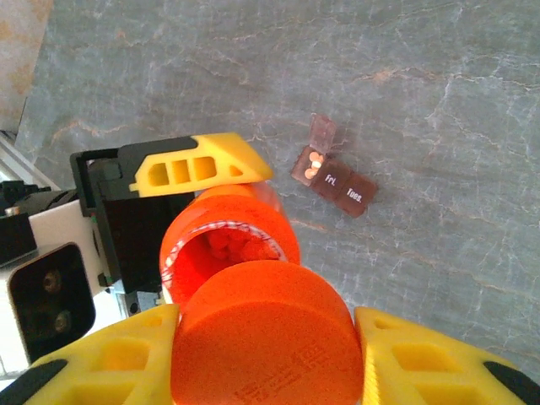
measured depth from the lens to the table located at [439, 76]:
12.0 inches.
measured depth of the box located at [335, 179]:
12.9 inches.
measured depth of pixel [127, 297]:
7.0 inches.
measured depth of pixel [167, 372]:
2.4 inches.
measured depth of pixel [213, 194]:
5.0 inches.
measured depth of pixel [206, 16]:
16.1 inches.
